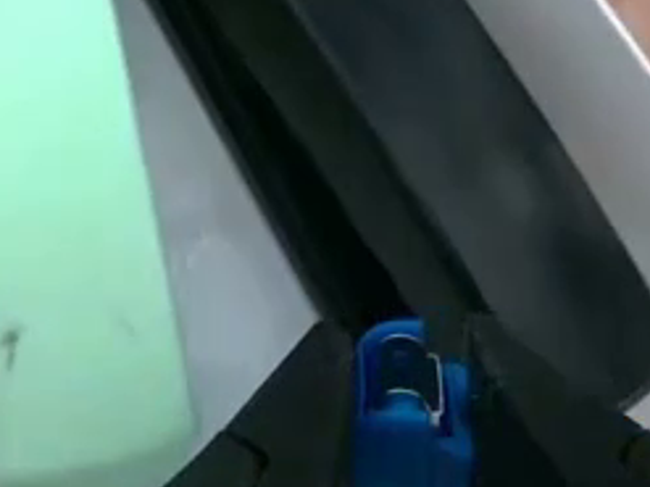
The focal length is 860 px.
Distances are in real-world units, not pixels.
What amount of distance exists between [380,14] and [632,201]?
6.5 cm

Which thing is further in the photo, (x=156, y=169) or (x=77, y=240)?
(x=156, y=169)

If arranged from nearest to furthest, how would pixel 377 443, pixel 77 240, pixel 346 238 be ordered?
pixel 377 443
pixel 77 240
pixel 346 238

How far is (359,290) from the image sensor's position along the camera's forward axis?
158 mm

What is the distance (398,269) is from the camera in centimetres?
13.7

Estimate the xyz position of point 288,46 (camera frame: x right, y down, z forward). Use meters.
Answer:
(-0.006, -0.032, 0.136)

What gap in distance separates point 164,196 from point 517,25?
77 mm

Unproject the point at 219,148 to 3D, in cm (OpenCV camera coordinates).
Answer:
(-2.2, -2.0, 17.7)

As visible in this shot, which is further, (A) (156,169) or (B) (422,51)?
(A) (156,169)

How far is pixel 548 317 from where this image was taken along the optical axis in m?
0.128

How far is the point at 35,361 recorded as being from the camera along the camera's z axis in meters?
0.108

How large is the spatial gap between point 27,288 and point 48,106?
2.6 cm

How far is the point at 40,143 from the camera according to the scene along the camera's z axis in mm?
116

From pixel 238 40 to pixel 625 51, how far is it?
0.067 meters

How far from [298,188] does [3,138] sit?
61 millimetres

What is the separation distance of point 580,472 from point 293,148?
0.101 m

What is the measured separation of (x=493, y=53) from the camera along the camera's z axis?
0.453 ft

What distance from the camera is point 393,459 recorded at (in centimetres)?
9.3

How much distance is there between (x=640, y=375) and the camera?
0.131m

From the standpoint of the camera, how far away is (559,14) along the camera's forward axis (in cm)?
15.3

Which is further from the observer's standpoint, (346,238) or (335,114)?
(346,238)

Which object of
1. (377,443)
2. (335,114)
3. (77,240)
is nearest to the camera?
(377,443)

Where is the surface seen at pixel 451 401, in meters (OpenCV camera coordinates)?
(0.014, 0.018, 0.099)
